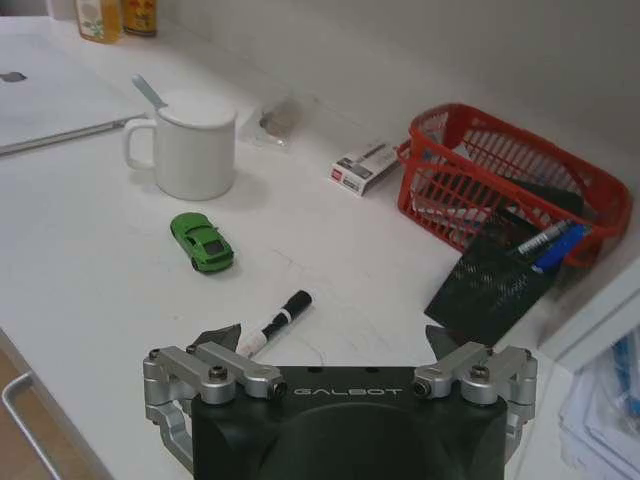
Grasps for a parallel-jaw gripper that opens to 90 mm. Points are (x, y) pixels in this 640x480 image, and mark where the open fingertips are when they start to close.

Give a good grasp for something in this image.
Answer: [[173, 252], [227, 236]]

